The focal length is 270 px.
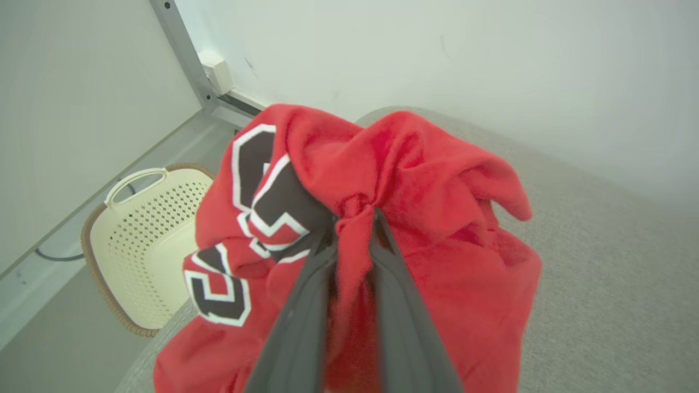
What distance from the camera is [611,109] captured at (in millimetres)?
333

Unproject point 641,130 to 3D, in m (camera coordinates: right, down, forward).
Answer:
(0.384, -0.105, 0.329)

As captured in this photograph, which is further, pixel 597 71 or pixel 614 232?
pixel 597 71

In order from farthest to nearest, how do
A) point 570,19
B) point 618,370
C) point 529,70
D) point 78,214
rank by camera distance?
point 78,214 > point 529,70 > point 570,19 > point 618,370

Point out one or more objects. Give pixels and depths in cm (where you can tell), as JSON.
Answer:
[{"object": "red garment", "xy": [437, 180]}, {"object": "cream basket", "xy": [137, 239], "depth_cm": 53.5}]

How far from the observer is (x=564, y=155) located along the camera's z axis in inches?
15.77

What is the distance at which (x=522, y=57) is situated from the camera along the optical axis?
346 millimetres

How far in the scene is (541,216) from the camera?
0.248 m

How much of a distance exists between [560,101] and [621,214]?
18.1 centimetres

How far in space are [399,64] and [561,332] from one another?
419mm

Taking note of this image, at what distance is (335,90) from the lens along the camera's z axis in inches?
21.04

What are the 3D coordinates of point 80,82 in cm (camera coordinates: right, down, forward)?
(-52.1, -24.4, 47.8)

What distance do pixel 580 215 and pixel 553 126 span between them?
7.64 inches

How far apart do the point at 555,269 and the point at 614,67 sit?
0.929 feet

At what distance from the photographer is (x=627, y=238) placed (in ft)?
0.793

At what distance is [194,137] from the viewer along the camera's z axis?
0.772 m

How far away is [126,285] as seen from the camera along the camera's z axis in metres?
0.477

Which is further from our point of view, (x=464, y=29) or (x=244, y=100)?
(x=244, y=100)
